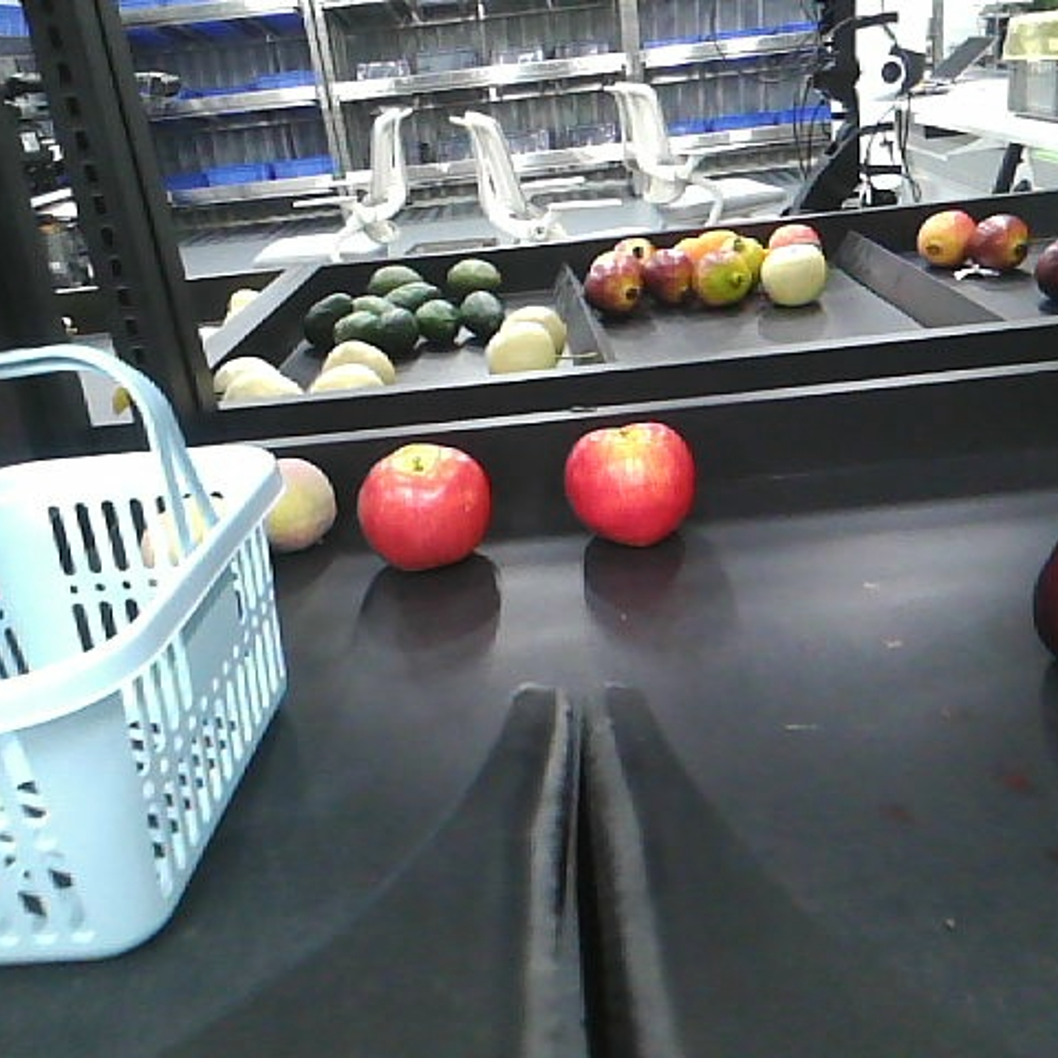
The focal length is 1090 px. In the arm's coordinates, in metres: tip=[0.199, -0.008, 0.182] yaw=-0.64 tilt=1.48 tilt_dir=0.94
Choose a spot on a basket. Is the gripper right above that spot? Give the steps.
Basket: at (82, 688)
Going straight down, the gripper lands: below the picture
Offset right in the picture ≈ -0.194 m
Offset up in the picture ≈ 0.243 m
Picture right, in the arm's axes = (cos(yaw), sin(yaw)) = (cos(-0.64), sin(-0.64)) = (0.802, -0.597)
Picture up, in the arm's axes = (-sin(yaw), cos(yaw)) = (0.597, 0.802)
Move = offset right · picture right + offset up · picture up = -0.194 · (0.802, -0.597) + 0.243 · (0.597, 0.802) = (-0.011, 0.311) m
Goal = tip + move = (0.199, -0.008) + (-0.011, 0.311) = (0.188, 0.303) m
Length of the move = √((-0.011)² + 0.311²) = 0.311 m
Lined up (within 0.02 m)? 0.311 ≥ 0.02, so no
